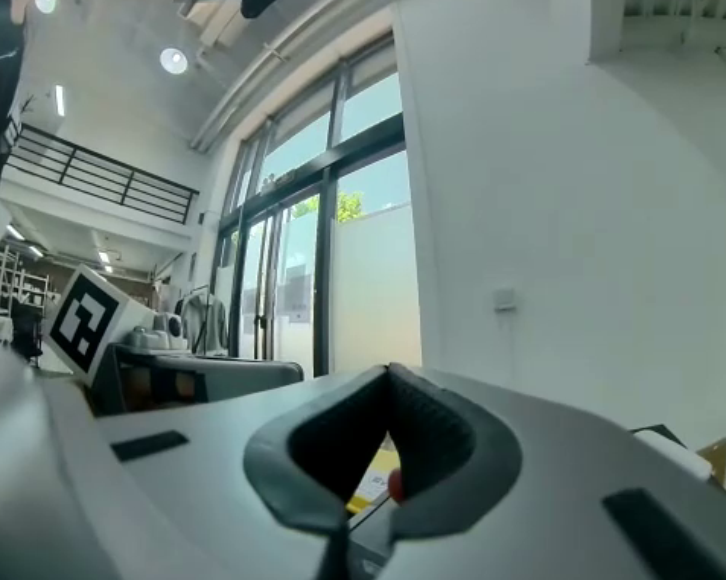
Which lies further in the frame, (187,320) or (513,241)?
(187,320)

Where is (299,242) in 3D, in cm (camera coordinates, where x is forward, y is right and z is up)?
(217.2, -62.7, 44.6)

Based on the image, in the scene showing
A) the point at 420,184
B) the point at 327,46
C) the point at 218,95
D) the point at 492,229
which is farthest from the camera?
the point at 218,95

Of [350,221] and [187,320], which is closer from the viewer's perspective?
[350,221]

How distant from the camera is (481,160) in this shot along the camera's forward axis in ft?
2.92

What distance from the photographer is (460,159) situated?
3.138 feet

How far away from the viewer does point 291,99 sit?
9.348 feet

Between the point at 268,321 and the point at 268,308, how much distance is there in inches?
5.57

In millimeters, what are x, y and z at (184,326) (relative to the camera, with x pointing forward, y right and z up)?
(2357, -2044, -477)

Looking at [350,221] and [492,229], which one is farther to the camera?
[350,221]

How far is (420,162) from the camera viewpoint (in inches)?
42.95

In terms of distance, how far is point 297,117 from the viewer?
2670mm

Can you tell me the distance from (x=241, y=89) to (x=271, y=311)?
3682mm

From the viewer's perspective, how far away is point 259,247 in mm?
2613

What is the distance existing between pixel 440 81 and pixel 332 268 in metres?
1.60

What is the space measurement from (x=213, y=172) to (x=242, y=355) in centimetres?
332.0

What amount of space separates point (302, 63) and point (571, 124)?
3417 mm

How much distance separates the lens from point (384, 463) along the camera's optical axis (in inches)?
35.55

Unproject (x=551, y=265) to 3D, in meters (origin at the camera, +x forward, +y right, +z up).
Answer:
(0.714, 0.726, 0.071)

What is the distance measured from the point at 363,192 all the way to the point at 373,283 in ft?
2.54

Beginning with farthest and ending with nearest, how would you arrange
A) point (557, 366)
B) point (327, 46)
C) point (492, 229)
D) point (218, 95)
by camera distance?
point (218, 95)
point (327, 46)
point (492, 229)
point (557, 366)

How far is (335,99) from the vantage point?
207.9 cm

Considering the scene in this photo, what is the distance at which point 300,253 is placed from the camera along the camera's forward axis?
2.14 metres
